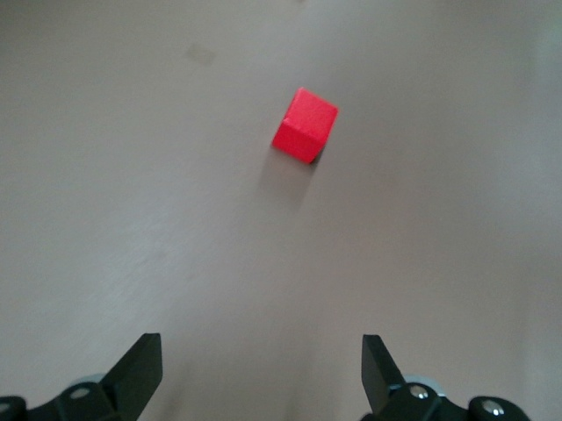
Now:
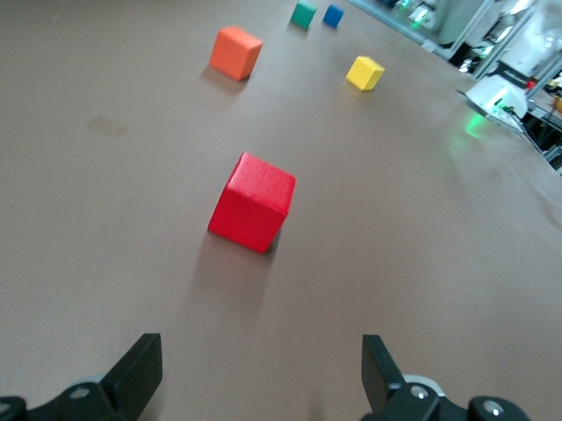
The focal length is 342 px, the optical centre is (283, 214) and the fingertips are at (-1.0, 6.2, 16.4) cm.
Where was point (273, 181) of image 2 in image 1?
[318, 115]
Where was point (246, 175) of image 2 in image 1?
[298, 110]
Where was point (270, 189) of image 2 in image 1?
[315, 122]
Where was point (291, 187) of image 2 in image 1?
[332, 118]
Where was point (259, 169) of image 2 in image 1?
[309, 104]
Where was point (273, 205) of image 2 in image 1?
[316, 135]
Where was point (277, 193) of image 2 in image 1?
[320, 125]
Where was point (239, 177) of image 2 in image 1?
[293, 111]
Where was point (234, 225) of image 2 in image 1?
[289, 144]
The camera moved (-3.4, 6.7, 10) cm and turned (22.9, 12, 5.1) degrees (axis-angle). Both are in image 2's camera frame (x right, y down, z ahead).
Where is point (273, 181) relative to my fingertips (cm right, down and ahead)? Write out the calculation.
Same point in image 1: (318, 115)
Lens distortion: small
With the camera's turn undone = (318, 115) rotated by (-22.9, -12, -5.1) degrees = (243, 255)
Disparity in y = 255 - 181 = 74 px
Pixels from centre = 255 - 214 = 41 px
Depth = (focal length * move down - pixels from centre * move ahead) / disparity = (342 * 6.7 - 41 * 10) / 74 = (2291.4 - 410) / 74 = 1881.4 / 74 = 25.4 cm
Right of the camera = (x - centre x) * depth / focal length = (273 - 283) * 25.4 / 342 = -0.7 cm
Down from the camera = (y - centre y) * depth / focal length = (181 - 214) * 25.4 / 342 = -2.5 cm
From the fingertips = (right, down, depth) - fingertips = (-0.7, -2.5, 25.4) - (-1.0, 6.2, 16.4) = (0.3, -8.7, 9.0) cm
Between the fingers? no
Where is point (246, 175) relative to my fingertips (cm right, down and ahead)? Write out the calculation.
Same point in image 1: (298, 110)
Lens distortion: small
With the camera's turn undone = (298, 110) rotated by (-22.9, -12, -5.1) degrees = (223, 252)
Disparity in y = 252 - 175 = 77 px
Pixels from centre = 252 - 214 = 38 px
Depth = (focal length * move down - pixels from centre * move ahead) / disparity = (342 * 6.7 - 38 * 10) / 77 = (2291.4 - 380) / 77 = 1911.4 / 77 = 24.8 cm
Right of the camera = (x - centre x) * depth / focal length = (246 - 283) * 24.8 / 342 = -2.7 cm
Down from the camera = (y - centre y) * depth / focal length = (175 - 214) * 24.8 / 342 = -2.8 cm
From the fingertips = (right, down, depth) - fingertips = (-2.7, -2.8, 24.8) - (-1.0, 6.2, 16.4) = (-1.7, -9.0, 8.4) cm
Between the fingers? no
